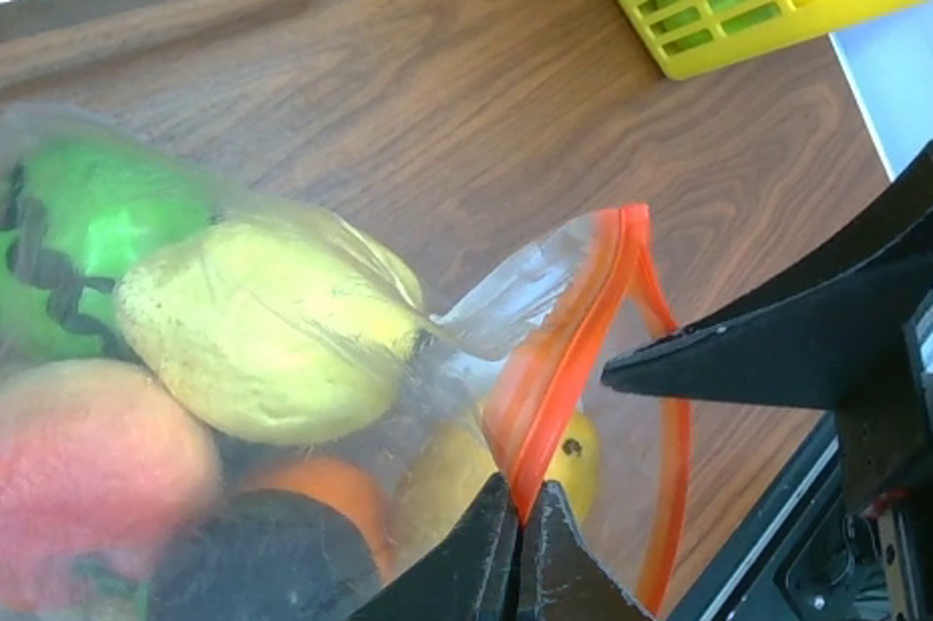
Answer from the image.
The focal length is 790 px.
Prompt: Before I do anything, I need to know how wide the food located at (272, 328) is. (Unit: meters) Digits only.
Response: 0.087

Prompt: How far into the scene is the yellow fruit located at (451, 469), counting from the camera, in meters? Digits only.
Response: 0.260

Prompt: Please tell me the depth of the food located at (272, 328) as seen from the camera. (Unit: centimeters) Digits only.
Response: 23.3

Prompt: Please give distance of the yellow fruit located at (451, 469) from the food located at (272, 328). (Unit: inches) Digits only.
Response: 2.8

